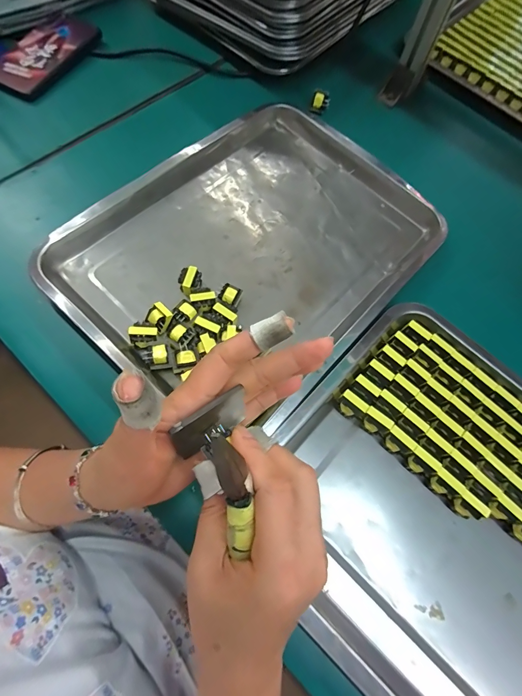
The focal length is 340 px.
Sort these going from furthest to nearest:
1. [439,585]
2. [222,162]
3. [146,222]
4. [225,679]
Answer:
[222,162], [146,222], [439,585], [225,679]

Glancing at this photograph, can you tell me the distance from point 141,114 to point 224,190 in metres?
0.170

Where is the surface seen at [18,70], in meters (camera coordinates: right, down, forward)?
(-0.315, -0.360, 0.438)

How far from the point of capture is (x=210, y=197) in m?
0.394

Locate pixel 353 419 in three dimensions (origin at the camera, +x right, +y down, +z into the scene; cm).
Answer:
(8.7, 6.7, 31.5)

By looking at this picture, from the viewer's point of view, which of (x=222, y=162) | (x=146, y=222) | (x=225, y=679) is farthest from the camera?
(x=222, y=162)

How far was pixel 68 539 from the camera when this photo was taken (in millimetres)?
312

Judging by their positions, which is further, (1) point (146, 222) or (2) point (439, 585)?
(1) point (146, 222)

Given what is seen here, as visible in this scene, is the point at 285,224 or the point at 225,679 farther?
the point at 285,224

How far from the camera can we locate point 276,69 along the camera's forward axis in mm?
458

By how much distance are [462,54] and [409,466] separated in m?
0.610

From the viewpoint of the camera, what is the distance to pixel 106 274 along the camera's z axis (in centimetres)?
34.3

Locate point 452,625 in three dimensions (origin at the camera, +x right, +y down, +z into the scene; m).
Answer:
(0.147, 0.212, 0.259)

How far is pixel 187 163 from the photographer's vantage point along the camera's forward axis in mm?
388

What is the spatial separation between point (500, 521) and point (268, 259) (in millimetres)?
328

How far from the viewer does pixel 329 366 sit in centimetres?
31.1

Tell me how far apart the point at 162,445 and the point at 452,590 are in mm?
262

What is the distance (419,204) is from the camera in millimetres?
401

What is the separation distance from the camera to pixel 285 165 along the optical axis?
0.433 metres

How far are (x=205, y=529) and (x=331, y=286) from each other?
0.271m

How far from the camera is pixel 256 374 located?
0.202 m

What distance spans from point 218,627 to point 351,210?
41.4 cm

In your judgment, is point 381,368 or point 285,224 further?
point 285,224
